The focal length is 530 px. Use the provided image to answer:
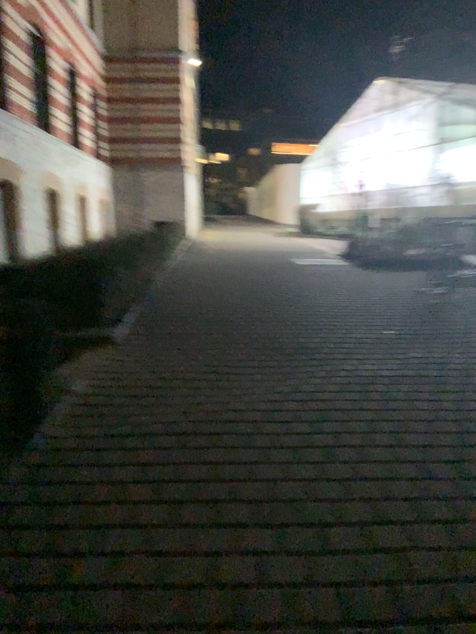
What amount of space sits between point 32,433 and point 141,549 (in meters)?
1.45

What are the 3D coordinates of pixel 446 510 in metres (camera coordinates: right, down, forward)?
(1.03, 0.99, 2.60)

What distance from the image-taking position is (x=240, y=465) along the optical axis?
9.90 ft

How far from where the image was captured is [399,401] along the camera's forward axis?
4027 mm

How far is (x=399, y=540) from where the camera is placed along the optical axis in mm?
2355

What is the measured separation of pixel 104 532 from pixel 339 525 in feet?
3.54

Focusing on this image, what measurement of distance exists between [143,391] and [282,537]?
6.99 feet

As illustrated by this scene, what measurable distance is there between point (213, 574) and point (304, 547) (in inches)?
17.0

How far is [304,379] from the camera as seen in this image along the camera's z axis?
179 inches

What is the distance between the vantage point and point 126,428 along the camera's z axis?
11.5 feet

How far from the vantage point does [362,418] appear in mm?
3689

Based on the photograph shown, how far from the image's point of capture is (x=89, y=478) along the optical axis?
2850 mm

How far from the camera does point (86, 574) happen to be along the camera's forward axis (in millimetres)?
2109

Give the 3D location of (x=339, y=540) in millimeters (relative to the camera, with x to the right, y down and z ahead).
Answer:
(457, 1025, 2352)

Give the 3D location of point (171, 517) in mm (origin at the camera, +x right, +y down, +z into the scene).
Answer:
(-311, 982, 2496)

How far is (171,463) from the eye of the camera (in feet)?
9.95
